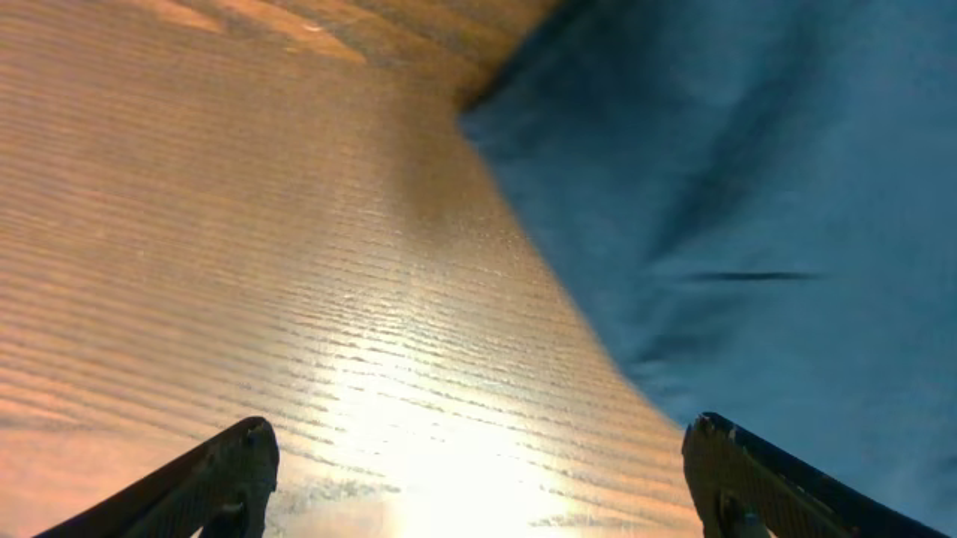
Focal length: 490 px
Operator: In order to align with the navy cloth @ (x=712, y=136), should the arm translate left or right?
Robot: Right.
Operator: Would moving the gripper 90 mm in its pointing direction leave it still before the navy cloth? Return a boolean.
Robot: True
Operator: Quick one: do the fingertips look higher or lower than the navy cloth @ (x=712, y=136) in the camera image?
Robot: Lower.
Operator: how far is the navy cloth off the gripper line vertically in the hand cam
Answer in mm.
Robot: 31 mm up.
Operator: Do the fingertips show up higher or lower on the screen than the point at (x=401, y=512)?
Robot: Higher.
